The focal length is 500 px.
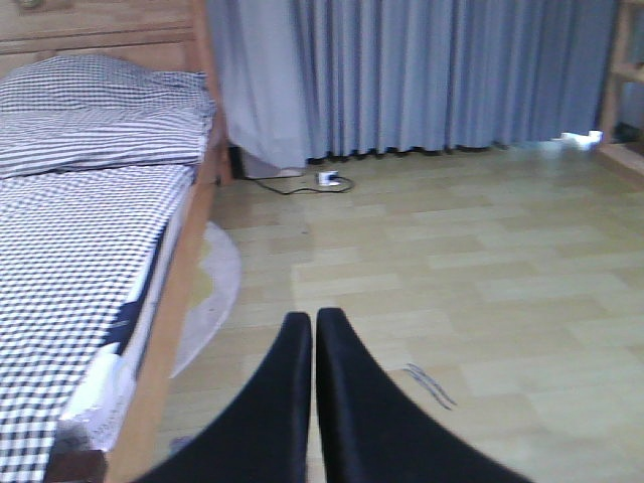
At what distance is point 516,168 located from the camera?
8.780 ft

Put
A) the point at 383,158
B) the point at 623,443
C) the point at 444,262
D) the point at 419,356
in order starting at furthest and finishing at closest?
the point at 383,158 → the point at 444,262 → the point at 419,356 → the point at 623,443

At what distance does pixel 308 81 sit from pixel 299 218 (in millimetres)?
825

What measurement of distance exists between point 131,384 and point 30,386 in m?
0.146

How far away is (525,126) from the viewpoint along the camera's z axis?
9.401 ft

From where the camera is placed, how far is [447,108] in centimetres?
280.0

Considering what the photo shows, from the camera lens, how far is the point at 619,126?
112.84 inches

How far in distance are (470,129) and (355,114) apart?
669 mm

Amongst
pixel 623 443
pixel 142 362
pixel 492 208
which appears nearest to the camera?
pixel 142 362

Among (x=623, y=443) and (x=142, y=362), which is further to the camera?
(x=623, y=443)

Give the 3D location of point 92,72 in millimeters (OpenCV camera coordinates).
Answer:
(-937, -630, 2151)

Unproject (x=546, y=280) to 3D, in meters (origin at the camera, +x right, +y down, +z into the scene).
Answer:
(0.824, 0.211, 1.759)

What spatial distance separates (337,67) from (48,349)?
2.219 m

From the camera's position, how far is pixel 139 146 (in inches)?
61.44

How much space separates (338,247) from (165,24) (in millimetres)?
1298

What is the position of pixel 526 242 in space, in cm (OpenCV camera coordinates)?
(85.6, 8.7, 199.5)

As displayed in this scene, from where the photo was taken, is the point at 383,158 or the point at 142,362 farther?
the point at 383,158

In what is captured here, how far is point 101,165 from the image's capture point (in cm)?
154.9

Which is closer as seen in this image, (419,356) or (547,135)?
(419,356)

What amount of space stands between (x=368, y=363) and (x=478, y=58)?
288.2 cm

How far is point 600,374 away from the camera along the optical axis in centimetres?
136.1

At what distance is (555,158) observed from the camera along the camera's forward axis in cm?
276.7

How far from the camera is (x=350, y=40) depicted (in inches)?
102.15
